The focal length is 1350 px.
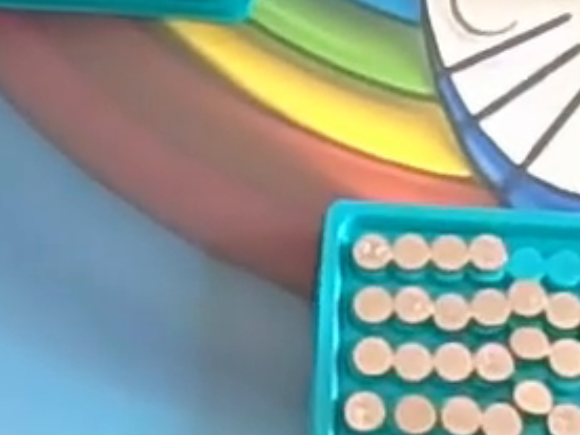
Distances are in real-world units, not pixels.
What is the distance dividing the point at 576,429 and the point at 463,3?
0.153 m

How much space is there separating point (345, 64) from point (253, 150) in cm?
4.6

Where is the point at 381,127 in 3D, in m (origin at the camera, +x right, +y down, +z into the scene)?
(0.030, -0.030, 0.444)

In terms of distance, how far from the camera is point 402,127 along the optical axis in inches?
17.49

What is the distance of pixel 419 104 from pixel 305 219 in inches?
2.27

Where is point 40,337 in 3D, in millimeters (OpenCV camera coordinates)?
(-78, 37, 427)

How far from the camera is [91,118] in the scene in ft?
1.453

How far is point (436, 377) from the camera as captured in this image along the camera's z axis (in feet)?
1.296

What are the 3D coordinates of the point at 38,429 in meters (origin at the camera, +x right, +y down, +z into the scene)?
(-0.077, 0.064, 0.419)

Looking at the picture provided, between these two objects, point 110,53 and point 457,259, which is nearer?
point 457,259

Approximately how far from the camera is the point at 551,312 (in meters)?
0.399

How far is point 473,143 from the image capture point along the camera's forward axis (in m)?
0.442

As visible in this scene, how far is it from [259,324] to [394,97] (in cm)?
8.9

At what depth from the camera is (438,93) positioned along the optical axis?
1.473 ft

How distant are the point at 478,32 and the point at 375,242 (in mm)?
95

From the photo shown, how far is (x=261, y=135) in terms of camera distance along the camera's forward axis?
17.26 inches

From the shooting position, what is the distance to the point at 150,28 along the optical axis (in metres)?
0.457

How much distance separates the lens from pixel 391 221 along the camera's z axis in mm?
412

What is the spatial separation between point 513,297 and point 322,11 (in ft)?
0.405
